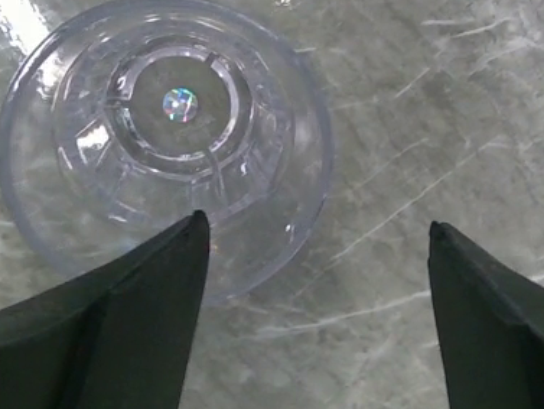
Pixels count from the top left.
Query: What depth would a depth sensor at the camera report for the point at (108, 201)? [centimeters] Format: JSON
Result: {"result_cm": 24.2}
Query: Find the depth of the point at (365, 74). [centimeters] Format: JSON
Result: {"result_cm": 23.8}
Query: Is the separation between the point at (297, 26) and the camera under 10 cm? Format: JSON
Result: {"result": false}
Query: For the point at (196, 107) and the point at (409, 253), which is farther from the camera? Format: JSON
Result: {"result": "point at (409, 253)"}
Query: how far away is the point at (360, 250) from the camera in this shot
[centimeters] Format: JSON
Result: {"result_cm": 26.6}
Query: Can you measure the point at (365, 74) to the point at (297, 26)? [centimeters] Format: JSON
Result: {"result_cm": 3.6}
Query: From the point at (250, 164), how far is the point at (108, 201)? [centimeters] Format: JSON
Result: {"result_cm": 6.0}
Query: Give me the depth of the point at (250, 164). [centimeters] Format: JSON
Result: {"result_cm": 24.4}
